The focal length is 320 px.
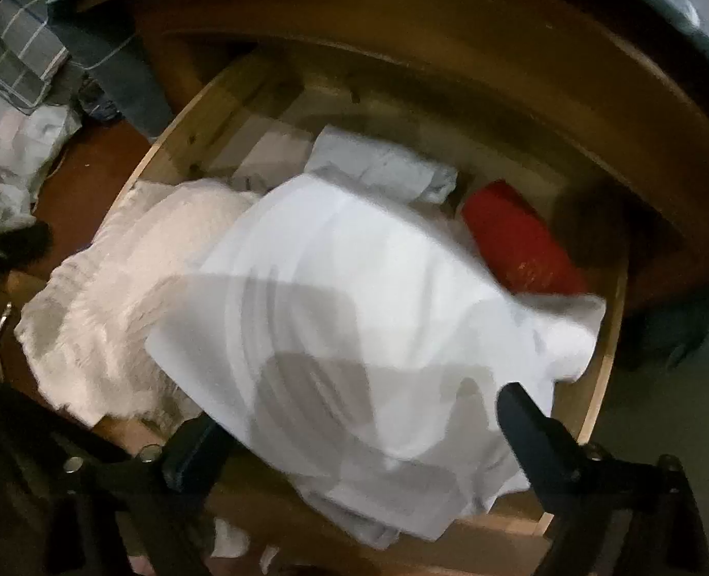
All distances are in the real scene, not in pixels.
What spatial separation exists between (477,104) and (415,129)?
8.0 centimetres

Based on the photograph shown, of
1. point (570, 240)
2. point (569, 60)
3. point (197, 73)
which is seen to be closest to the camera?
point (569, 60)

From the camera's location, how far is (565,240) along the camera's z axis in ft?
0.805

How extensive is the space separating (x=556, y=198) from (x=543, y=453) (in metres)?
0.268

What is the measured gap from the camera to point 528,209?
20.4 centimetres

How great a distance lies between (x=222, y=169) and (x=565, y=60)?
9.94 inches

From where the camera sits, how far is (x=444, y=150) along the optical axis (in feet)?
0.829

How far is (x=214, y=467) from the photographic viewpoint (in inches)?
3.24

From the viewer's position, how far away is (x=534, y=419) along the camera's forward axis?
7.7 cm

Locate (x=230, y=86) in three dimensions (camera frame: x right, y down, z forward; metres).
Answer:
(-0.103, -0.165, 0.207)

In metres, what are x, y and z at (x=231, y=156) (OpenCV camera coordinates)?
(-0.106, -0.112, 0.241)

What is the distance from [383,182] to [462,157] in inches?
3.62

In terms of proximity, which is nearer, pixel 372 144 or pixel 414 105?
pixel 372 144

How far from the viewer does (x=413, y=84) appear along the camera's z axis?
10.36 inches

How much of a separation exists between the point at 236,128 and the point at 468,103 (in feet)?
0.727

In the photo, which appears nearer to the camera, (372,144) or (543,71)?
(543,71)

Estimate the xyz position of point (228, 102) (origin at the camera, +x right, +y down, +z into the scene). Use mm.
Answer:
(-107, -155, 218)

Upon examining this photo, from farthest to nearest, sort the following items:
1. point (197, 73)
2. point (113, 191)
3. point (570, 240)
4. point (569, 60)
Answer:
point (113, 191) > point (570, 240) > point (197, 73) > point (569, 60)

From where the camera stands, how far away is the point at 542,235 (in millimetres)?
197

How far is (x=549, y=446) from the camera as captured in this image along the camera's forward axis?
6.5 cm

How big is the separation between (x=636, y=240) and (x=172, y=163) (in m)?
0.363

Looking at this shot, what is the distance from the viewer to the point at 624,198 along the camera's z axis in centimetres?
19.9

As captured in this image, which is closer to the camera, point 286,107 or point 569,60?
point 569,60
